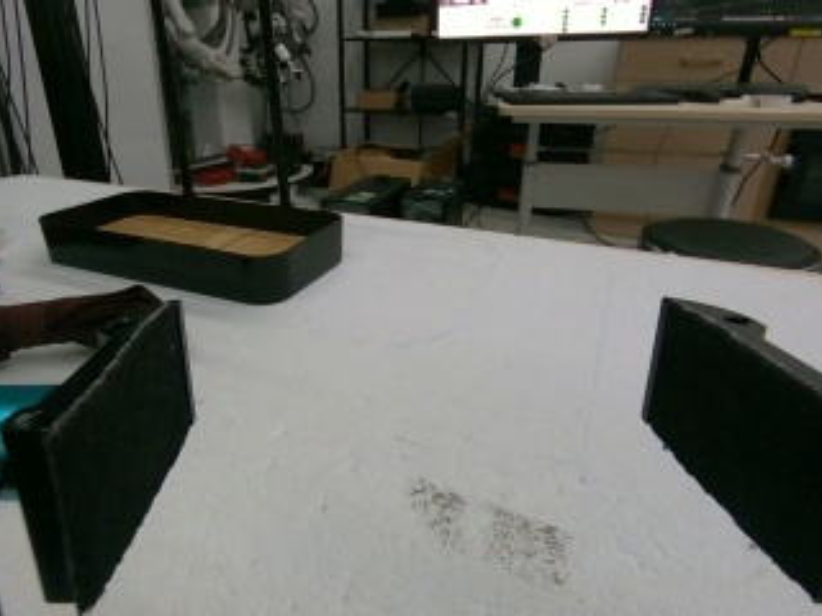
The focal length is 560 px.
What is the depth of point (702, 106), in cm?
134.8
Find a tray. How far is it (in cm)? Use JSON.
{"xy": [255, 257], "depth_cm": 30.8}
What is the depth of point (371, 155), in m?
2.71
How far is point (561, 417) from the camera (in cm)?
22.4
